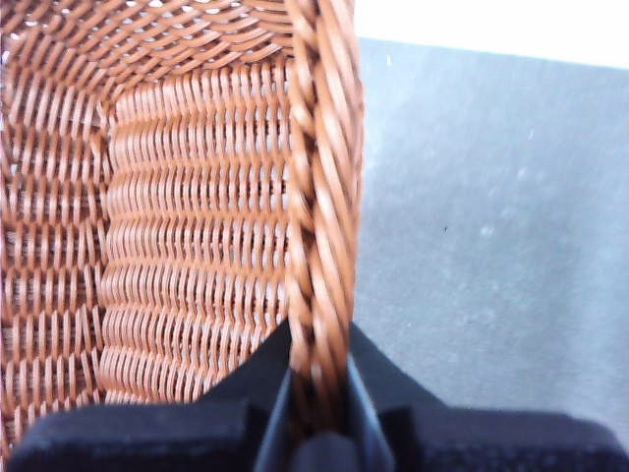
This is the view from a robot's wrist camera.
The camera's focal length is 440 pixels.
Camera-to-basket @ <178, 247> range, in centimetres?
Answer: About 21.3 centimetres.
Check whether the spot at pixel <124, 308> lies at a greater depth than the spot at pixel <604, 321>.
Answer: No
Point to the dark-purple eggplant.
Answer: No dark-purple eggplant in view, so I can't say.
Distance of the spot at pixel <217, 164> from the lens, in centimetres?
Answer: Its depth is about 20.7 centimetres.
